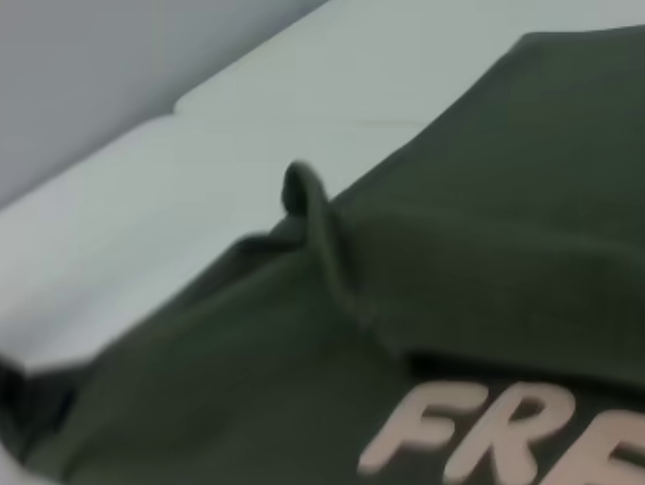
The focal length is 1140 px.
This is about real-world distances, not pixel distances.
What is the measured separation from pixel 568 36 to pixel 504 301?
0.944 ft

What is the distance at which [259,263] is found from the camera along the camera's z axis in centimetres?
57.4

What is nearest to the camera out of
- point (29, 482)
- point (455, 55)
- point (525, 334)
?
point (525, 334)

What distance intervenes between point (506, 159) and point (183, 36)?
1.504ft

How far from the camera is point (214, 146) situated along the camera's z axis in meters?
0.80

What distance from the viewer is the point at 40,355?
616 millimetres

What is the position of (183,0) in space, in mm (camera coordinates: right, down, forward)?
(-117, -204, 953)

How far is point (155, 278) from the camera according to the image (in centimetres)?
64.3

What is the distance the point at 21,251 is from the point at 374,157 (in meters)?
0.27

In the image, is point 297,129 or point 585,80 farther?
point 297,129

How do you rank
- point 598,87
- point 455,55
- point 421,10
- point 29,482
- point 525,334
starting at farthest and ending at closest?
point 421,10 → point 455,55 → point 598,87 → point 29,482 → point 525,334

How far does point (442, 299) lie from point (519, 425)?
99 mm

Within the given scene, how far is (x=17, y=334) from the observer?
654mm

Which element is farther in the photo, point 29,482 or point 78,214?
point 78,214

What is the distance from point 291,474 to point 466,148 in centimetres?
24.5

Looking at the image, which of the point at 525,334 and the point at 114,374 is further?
the point at 114,374

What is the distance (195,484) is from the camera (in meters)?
0.43

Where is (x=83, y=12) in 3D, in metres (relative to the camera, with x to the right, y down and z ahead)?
(-0.190, -0.183, 0.900)

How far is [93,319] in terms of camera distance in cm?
63.0

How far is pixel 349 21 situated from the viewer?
937 mm

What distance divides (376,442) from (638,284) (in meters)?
0.11

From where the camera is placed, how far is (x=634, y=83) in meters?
0.59

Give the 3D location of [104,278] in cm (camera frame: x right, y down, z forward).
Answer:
(-12.8, 2.1, 67.5)
